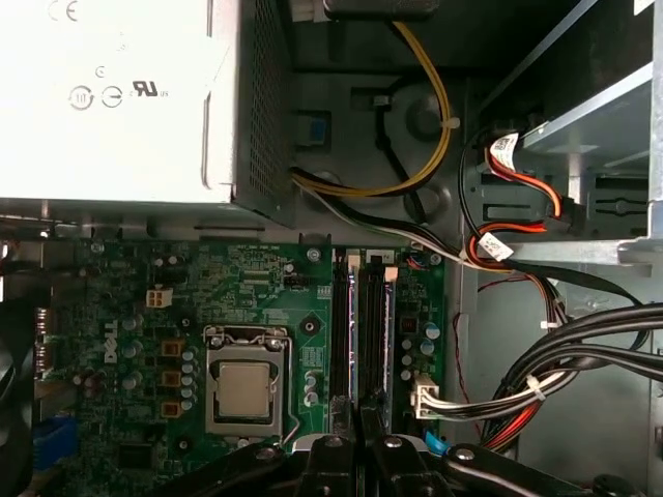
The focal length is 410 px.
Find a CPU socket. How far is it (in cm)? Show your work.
Pixel: (250, 357)
Edges: (246, 437), (248, 326)
Apparent size = sqrt((248 - 246)^2 + (437 - 326)^2) = 111 px
Real size: about 6.6 cm
Depth = focal length * real size / apparent size = 410 * 6.6 / 111 = 24.4 cm
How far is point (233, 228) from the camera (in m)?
0.249
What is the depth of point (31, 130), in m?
0.106
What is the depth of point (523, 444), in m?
0.267
